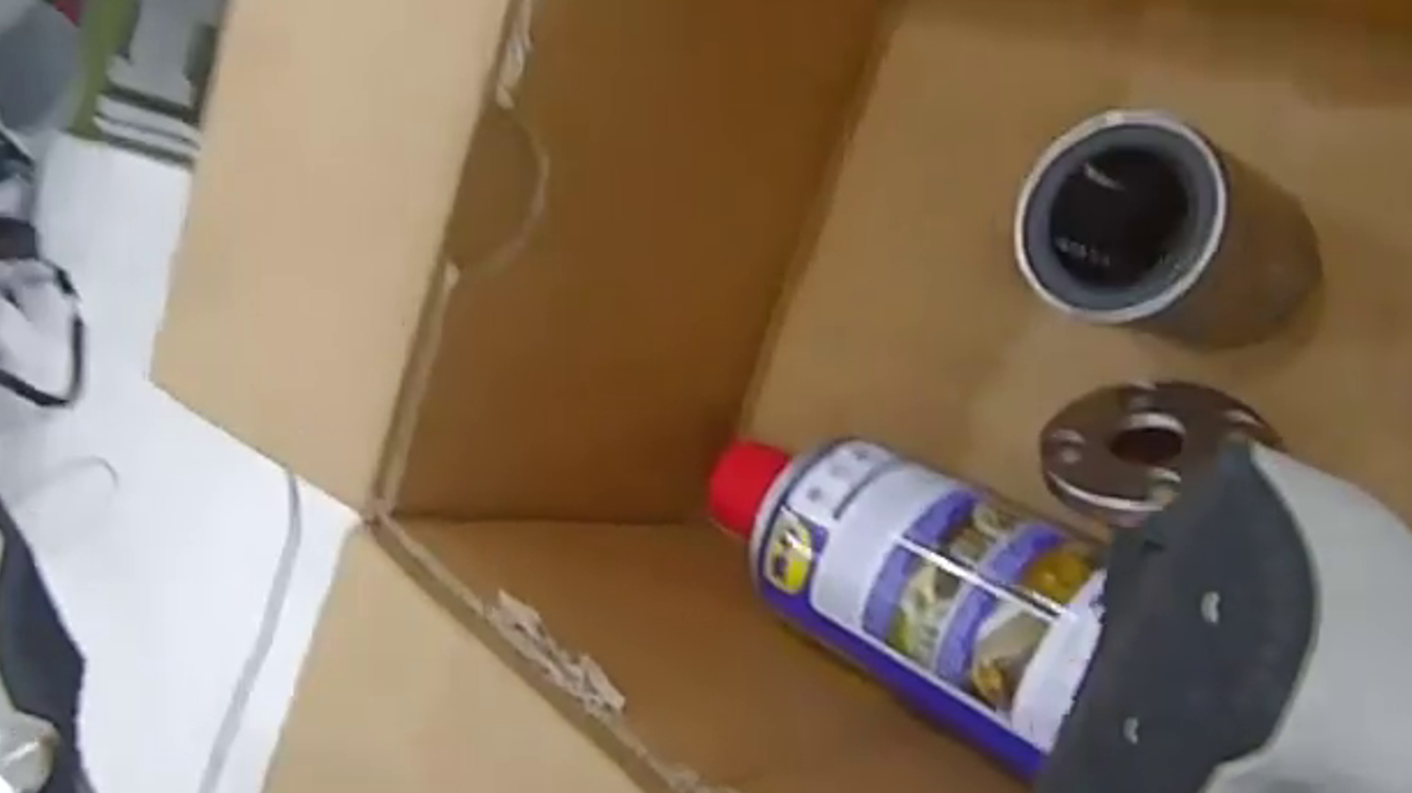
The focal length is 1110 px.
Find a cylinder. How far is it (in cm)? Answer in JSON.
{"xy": [1158, 227], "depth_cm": 27.9}
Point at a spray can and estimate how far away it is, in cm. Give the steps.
Pixel: (927, 595)
Endpoints: (857, 664), (944, 473)
Size in the image = √((944 - 857)² + (664 - 473)²) = 210 px
Real size ≈ 6.2 cm
Depth = focal length · real size / size in the image = 1110 · 6.2 / 210 = 32.8 cm
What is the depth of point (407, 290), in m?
0.34
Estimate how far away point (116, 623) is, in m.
2.35
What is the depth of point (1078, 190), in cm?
29.1
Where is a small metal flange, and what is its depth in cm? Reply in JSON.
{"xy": [1147, 445], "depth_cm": 30.6}
